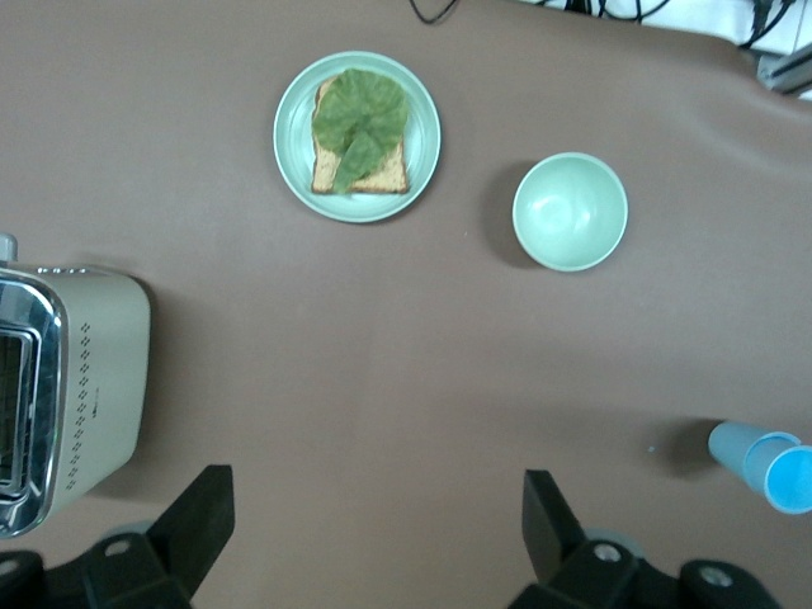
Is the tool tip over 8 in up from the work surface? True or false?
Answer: true
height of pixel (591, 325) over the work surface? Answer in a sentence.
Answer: It's 0.0 in up.
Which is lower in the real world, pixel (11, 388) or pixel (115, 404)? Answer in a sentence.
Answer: Pixel (115, 404) is lower.
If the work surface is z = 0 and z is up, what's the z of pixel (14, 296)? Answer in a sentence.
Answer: Its height is 7.1 in.
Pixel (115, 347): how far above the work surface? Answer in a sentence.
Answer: Its height is 3.7 in.
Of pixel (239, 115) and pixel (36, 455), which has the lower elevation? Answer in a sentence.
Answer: It's pixel (239, 115).
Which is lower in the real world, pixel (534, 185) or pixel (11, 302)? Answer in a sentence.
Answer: Pixel (534, 185) is lower.
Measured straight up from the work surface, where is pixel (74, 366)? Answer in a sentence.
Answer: Its height is 6.3 in.
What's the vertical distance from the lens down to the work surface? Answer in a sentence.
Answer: The camera is at 24.5 in.
